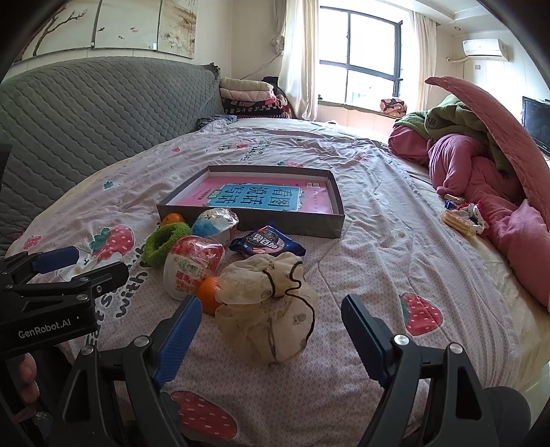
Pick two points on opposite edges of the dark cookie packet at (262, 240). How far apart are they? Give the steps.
Actual size ≈ 7.6 cm
Edge pixels: (231, 241), (293, 240)
Size in pixels = √((293 − 231)² + (241 − 240)²) = 62 px
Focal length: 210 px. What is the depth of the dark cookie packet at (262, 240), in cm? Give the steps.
Depth = focal length × actual size ÷ size in pixels = 210 × 7.6 ÷ 62 = 25.7 cm
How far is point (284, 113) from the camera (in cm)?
187.2
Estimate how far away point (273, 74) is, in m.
2.14
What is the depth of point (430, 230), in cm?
31.3
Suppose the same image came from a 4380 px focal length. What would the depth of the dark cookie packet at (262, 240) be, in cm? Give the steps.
Depth = focal length × actual size ÷ size in pixels = 4380 × 7.6 ÷ 62 = 536.9 cm
